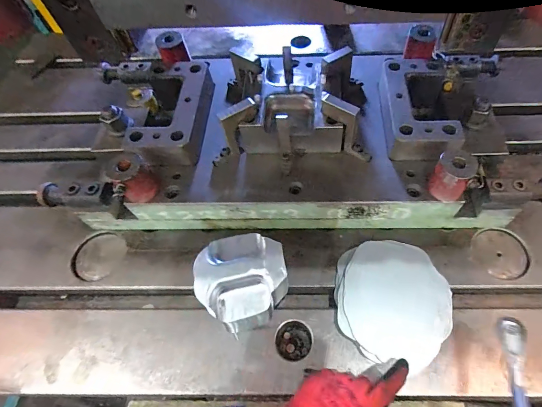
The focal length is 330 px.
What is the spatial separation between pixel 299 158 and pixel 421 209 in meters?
0.199

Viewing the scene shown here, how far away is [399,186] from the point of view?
471 mm

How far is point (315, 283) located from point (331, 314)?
0.052 metres

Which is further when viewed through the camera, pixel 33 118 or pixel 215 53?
pixel 215 53

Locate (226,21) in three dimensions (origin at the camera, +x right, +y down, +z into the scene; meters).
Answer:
(-0.035, -0.150, 0.278)

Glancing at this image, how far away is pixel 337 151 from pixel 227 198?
18.2 cm

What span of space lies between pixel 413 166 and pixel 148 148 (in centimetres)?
40.0

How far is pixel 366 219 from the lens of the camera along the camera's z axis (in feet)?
1.657

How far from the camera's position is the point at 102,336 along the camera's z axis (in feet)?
1.654

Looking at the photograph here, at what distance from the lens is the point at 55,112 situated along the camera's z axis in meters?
0.713

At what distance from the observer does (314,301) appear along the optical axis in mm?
543

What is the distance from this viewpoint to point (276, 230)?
0.564 m

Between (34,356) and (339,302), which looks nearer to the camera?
(339,302)

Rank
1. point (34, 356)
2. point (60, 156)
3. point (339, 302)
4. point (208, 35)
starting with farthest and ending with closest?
point (208, 35) → point (60, 156) → point (34, 356) → point (339, 302)

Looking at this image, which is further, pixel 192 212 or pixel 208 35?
pixel 208 35

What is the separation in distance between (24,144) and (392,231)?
71.4cm

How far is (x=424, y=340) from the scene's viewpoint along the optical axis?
16.18 inches

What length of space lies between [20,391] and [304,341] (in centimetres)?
39.7

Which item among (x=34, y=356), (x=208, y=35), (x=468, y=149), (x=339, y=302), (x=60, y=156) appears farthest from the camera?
(x=208, y=35)

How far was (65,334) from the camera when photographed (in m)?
0.520

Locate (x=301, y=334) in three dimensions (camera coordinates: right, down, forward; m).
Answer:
(0.049, 0.200, 0.503)

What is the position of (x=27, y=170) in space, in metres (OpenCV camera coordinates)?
(-0.460, -0.064, 0.688)

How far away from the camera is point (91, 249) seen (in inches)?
22.89
